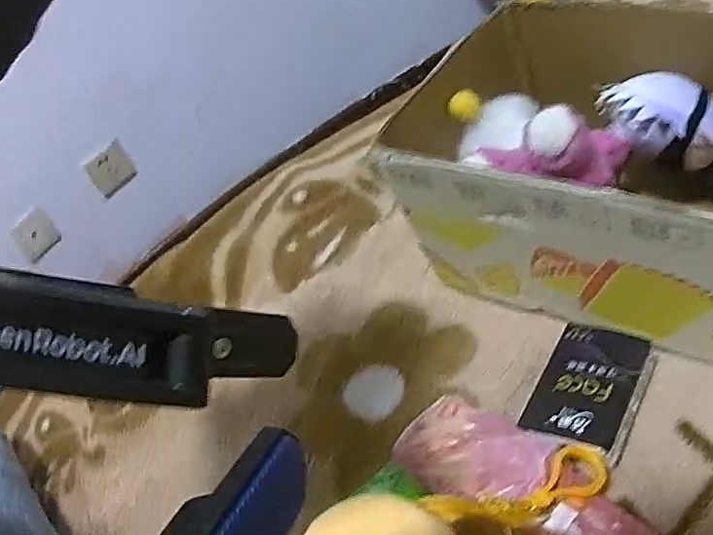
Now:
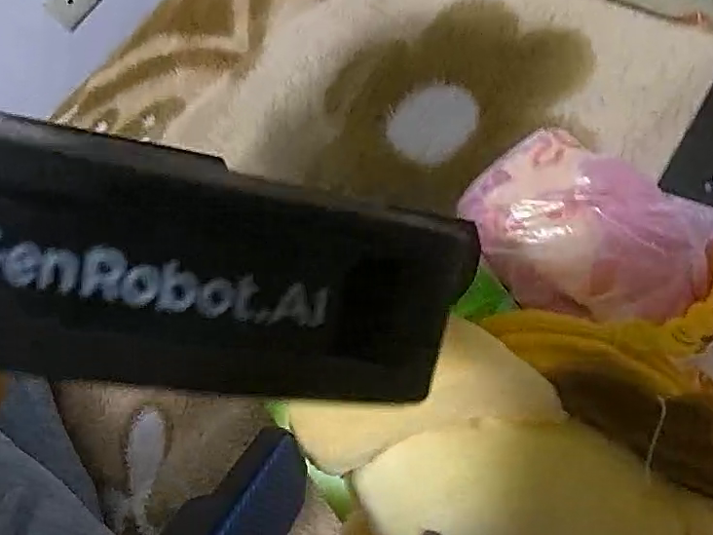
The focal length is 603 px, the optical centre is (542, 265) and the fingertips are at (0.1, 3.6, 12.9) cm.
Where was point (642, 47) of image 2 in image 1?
[508, 334]
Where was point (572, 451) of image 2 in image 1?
out of view
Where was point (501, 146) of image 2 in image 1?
[419, 408]
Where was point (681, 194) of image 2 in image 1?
[531, 428]
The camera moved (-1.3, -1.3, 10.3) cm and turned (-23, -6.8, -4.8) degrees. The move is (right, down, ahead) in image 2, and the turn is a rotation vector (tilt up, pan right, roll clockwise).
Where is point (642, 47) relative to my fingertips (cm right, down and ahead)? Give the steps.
In image 1: (508, 334)
Lens distortion: too large to triangulate
Estimated depth ~ 18.6 cm
Right of the camera ~ 3.3 cm
Down from the camera ~ -7.1 cm
Offset = (right, down, depth) - fingertips = (3.3, -7.1, 18.6) - (0.1, 3.6, 12.9) = (3.2, -10.7, 5.7) cm
Would closing now pinch that exact spot? no
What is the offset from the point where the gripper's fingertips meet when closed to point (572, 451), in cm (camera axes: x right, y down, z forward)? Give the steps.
In image 1: out of view, so can't triangulate
Estimated depth ~ 9.8 cm
Right of the camera = (x - centre x) * depth / focal length = (572 - 542) * 9.8 / 603 = 0.5 cm
Down from the camera = (y - centre y) * depth / focal length = (451 - 265) * 9.8 / 603 = 3.0 cm
Offset = (right, down, depth) - fingertips = (0.5, 3.0, 9.8) - (0.1, 3.6, 12.9) = (0.4, -0.6, -3.1) cm
Would closing now pinch that exact spot? maybe
